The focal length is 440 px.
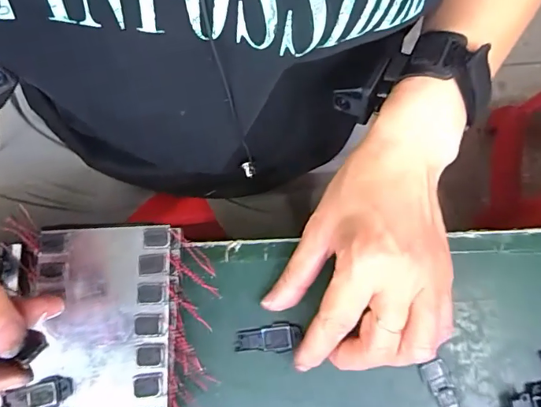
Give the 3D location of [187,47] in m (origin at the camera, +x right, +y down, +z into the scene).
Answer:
(-0.038, -0.071, 0.198)

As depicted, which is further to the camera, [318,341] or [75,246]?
[75,246]

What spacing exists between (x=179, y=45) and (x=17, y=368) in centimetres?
15.7

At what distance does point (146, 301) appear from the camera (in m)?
0.264

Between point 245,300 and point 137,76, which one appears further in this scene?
point 245,300

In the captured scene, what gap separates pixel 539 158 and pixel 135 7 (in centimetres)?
108.1

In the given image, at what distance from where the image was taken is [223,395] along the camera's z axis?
27.4cm

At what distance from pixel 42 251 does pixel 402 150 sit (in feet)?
0.735

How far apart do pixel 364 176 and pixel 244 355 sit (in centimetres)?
13.3

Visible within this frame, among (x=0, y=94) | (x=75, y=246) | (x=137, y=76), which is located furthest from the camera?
(x=75, y=246)

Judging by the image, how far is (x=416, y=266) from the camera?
0.232 metres

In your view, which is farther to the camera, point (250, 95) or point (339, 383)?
point (339, 383)

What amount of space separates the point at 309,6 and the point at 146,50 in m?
0.079

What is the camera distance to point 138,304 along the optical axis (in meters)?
0.264

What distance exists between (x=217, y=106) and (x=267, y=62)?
0.152 feet

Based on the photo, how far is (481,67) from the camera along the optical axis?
260 millimetres

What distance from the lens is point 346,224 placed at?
24.4 centimetres

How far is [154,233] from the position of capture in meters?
0.272

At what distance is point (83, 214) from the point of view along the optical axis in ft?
1.518

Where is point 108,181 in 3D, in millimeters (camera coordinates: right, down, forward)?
(-181, -25, 490)

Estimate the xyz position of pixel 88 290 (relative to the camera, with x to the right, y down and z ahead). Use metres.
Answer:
(-0.109, 0.052, 0.267)

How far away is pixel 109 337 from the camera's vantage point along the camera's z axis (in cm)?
26.2

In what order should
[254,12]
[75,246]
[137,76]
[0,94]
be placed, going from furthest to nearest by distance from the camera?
[75,246] → [0,94] → [137,76] → [254,12]
